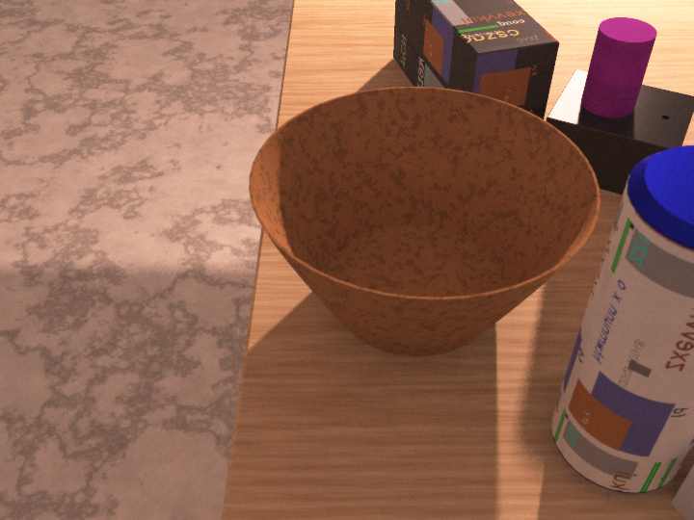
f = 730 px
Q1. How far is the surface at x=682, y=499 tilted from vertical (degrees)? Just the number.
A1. 0

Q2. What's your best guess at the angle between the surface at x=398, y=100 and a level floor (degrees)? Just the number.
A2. 69

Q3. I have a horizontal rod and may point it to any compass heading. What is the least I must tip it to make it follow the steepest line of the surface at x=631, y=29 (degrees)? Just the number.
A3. 0

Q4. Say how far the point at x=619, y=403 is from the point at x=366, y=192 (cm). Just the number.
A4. 18.1

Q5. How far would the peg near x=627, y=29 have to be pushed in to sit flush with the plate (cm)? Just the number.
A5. 4.7

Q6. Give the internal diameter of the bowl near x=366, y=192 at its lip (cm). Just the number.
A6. 15.0

